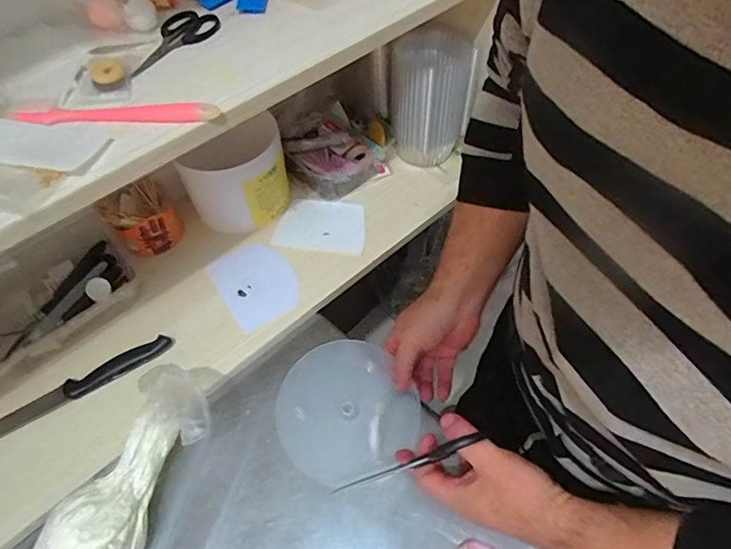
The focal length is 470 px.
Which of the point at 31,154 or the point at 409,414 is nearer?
the point at 31,154

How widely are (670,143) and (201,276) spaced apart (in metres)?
0.551

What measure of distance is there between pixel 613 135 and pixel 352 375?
370 mm

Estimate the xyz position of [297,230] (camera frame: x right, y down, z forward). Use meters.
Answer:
(-0.098, -0.063, 0.664)

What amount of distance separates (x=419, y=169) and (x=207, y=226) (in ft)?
1.105

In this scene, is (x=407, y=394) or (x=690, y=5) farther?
(x=407, y=394)

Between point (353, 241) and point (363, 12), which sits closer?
point (363, 12)

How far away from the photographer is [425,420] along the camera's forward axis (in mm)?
499

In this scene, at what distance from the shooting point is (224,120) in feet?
1.289

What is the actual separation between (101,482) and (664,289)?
47.3 cm

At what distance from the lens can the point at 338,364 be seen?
1.708ft

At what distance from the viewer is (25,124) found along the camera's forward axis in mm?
376

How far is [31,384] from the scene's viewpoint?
521 millimetres

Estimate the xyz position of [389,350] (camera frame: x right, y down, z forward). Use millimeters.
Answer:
(27, 87, 536)

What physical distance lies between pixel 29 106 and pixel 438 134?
1.606 feet

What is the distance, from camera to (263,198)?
2.070 feet

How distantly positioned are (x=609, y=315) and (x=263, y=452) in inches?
14.83

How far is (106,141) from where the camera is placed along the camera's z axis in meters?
0.366

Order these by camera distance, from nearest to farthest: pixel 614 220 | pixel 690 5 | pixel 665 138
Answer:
pixel 690 5 → pixel 665 138 → pixel 614 220

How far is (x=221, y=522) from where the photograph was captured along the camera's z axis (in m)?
0.454

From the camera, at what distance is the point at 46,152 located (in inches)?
13.96

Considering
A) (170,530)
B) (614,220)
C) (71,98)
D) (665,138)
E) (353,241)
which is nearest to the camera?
(665,138)

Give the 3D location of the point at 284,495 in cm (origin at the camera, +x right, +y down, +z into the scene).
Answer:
(-8.2, 22.4, 46.8)
